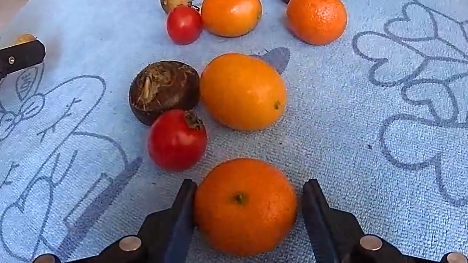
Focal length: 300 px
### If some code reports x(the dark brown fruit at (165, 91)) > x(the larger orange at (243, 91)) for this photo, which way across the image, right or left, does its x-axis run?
left

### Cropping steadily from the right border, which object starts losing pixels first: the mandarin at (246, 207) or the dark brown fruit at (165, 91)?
the mandarin

